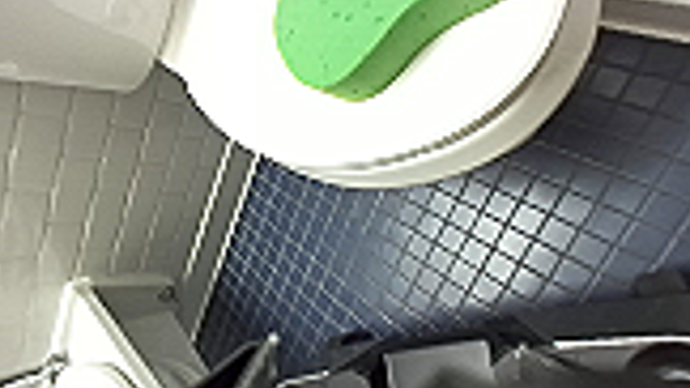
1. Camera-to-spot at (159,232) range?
100.2 centimeters
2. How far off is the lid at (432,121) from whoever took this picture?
32.9 centimeters
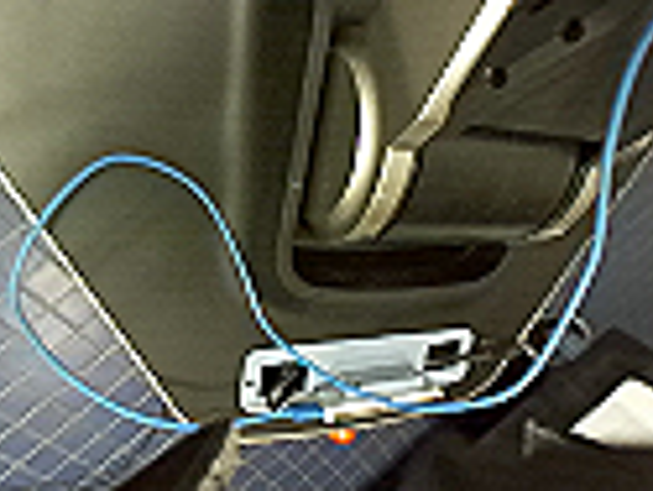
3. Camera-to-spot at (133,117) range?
25.5 centimeters
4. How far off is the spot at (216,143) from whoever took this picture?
28.0 centimeters
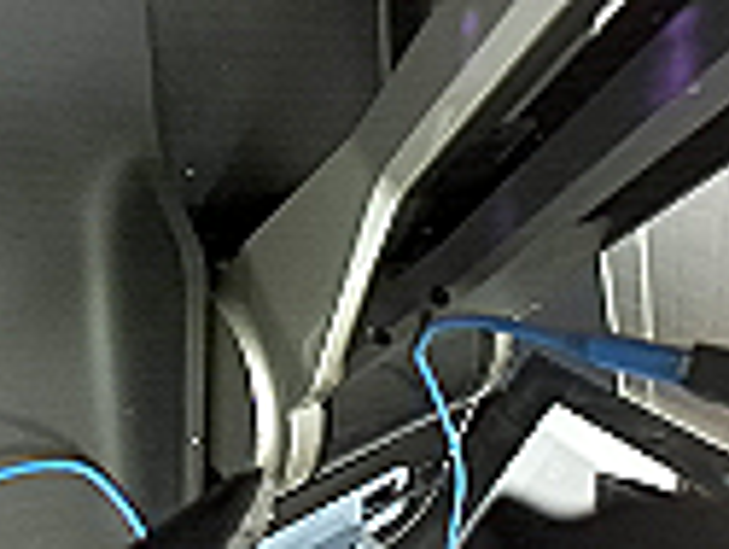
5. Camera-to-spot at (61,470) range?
24.5 centimeters
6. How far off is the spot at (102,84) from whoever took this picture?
22.8 centimeters
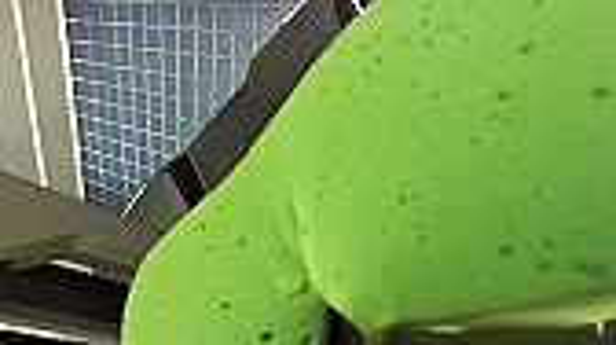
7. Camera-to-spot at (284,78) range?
34.7 centimeters
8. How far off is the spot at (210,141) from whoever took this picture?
47.1 centimeters
